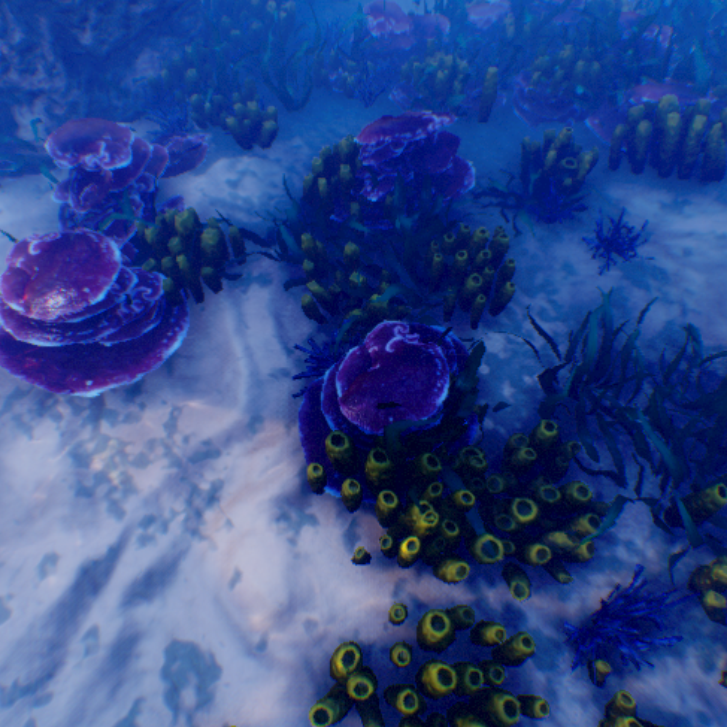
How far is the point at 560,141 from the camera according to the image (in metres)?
5.52

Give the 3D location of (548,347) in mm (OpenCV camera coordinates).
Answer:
(1781, -161, 4616)

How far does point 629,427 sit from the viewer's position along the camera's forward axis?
4134 millimetres

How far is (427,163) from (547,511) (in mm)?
3681

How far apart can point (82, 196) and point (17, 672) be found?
164 inches

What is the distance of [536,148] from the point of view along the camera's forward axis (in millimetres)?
5814

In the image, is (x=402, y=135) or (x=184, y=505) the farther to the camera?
(x=402, y=135)

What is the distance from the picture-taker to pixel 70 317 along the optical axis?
395 cm

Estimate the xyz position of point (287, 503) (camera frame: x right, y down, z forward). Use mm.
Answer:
(-606, 1114, 3805)

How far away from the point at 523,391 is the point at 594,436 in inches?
27.4

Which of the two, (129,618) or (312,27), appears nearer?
(129,618)

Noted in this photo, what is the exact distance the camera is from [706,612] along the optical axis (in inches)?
129

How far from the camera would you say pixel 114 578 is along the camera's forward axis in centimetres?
349

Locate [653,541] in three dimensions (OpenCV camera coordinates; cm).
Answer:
(220, 135, 366)

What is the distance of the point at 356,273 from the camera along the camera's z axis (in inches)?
179

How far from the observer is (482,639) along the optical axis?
2999 mm

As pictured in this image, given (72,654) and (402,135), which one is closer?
(72,654)

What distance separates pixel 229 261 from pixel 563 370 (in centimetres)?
349

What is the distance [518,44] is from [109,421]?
7965mm

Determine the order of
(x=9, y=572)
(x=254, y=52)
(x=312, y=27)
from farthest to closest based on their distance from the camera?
(x=312, y=27), (x=254, y=52), (x=9, y=572)

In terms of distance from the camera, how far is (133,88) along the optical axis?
260 inches

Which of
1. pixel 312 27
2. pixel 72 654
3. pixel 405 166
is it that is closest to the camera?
pixel 72 654

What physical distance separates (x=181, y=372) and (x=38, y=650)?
7.52ft
